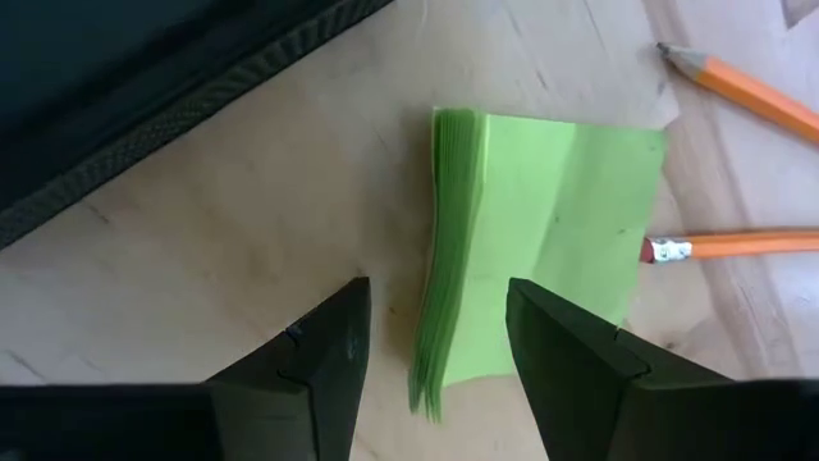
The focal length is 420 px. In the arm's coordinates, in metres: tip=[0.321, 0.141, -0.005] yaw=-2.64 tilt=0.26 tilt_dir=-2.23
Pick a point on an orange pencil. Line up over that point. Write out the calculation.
Orange pencil: pixel (700, 65)
Going straight down, the gripper lands at: (447, 297)
Offset right in the picture ~ 0.074 m
Offset up in the picture ~ 0.060 m
Picture right, in the arm's axes = (cos(yaw), sin(yaw)) = (cos(-2.64), sin(-2.64)) = (-0.877, -0.481)
Picture up, in the arm's axes = (-sin(yaw), cos(yaw)) = (0.481, -0.877)
Move = offset right * picture right + offset up * picture up = 0.074 * (-0.877, -0.481) + 0.060 * (0.481, -0.877) = (-0.036, -0.088) m
Goal = tip + move = (0.321, 0.141) + (-0.036, -0.088) = (0.285, 0.053) m
Length of the move = sqrt((-0.036)**2 + (-0.088)**2) = 0.095 m
Lined up before the move (within 0.02 m)? 0.095 >= 0.02, so no
